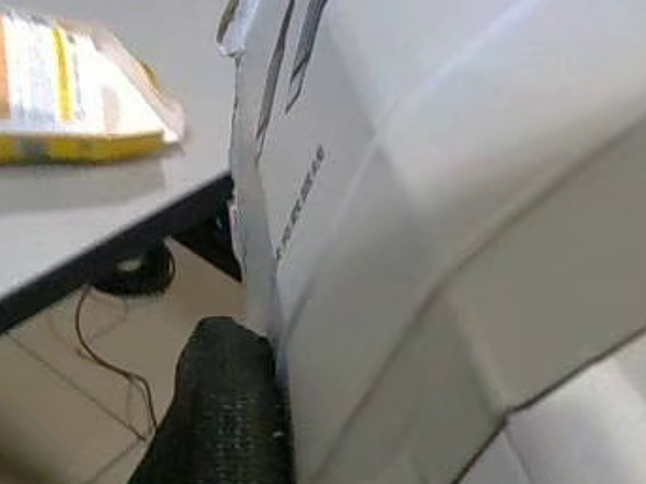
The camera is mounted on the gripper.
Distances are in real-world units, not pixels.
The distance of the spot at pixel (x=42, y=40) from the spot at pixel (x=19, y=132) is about 3 centimeters.
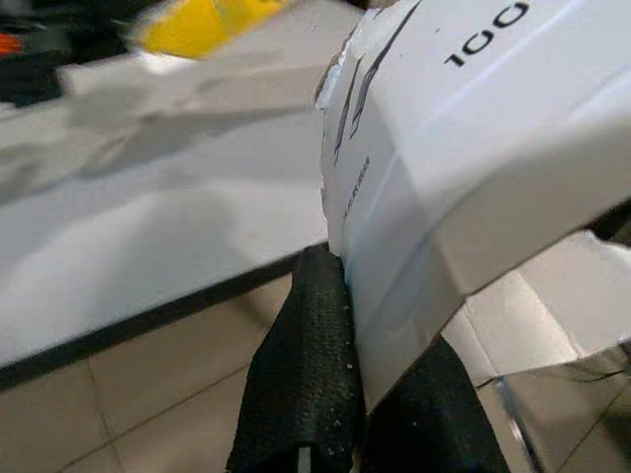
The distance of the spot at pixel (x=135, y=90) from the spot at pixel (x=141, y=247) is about 17 centimeters.
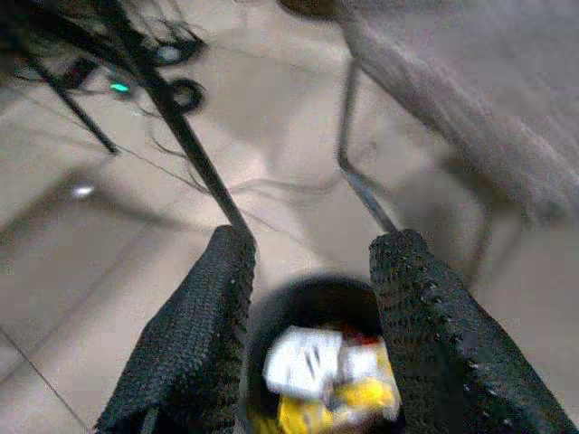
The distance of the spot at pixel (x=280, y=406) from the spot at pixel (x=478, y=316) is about 54 centimeters.
